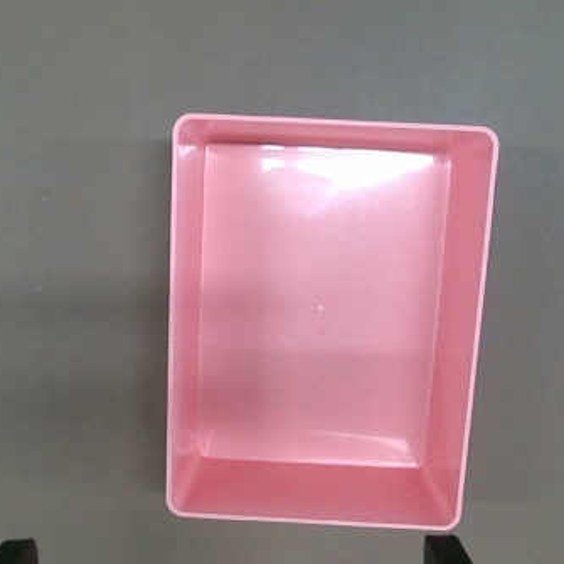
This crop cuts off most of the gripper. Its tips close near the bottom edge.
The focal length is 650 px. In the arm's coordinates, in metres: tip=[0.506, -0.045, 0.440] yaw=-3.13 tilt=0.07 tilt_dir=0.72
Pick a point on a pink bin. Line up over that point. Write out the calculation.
Pink bin: at (329, 239)
Going straight down, the gripper lands at: (283, 298)
Error right in the picture ~ 0.042 m
Error up in the picture ~ 0.053 m
Picture right, in the arm's axes = (cos(yaw), sin(yaw)) = (cos(-3.13), sin(-3.13)) = (-1.000, -0.012)
Picture up, in the arm's axes = (-sin(yaw), cos(yaw)) = (0.012, -1.000)
Move = error right * picture right + error up * picture up = 0.042 * (-1.000, -0.012) + 0.053 * (0.012, -1.000) = (-0.041, -0.054) m
Goal = tip + move = (0.506, -0.045) + (-0.041, -0.054) = (0.465, -0.099) m
Length of the move = sqrt((-0.041)**2 + (-0.054)**2) = 0.068 m
Already lined up (within 0.02 m)? 0.068 >= 0.02, so no
